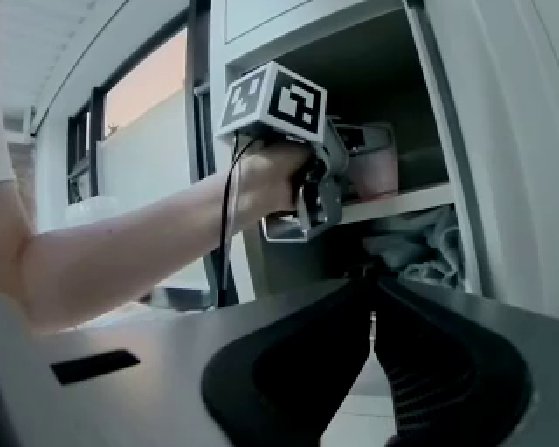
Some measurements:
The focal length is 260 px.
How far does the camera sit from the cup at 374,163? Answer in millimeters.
Maybe 326 mm.
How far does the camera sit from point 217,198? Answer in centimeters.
Roughly 25.0 cm.
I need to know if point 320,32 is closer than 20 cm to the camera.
no
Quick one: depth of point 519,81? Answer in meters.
I'd say 0.058 m.
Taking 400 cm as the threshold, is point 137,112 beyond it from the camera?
no
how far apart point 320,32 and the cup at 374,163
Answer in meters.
0.181 m
